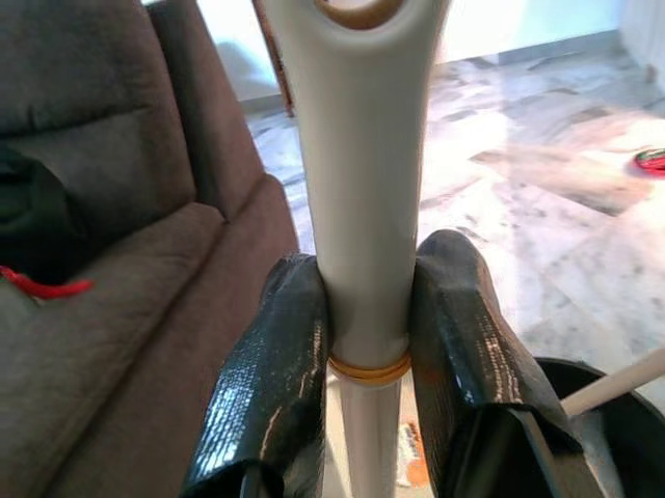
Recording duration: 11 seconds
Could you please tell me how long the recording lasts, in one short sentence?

The recording lasts 11 seconds.

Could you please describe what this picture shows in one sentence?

A gripper with two dark, shiny fingers is holding a cream-coloured pole upright, with a brown sofa on the left and a pale marble floor behind.

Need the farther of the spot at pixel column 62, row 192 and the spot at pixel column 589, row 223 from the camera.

spot at pixel column 589, row 223

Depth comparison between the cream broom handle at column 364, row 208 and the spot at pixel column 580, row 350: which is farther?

spot at pixel column 580, row 350

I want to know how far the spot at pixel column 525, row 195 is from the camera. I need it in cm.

129.7

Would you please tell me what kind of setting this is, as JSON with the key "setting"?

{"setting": "indoor room"}

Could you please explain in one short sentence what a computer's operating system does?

An operating system manages a computer's hardware and lets other programs run on it.

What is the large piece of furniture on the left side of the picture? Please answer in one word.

Sofa

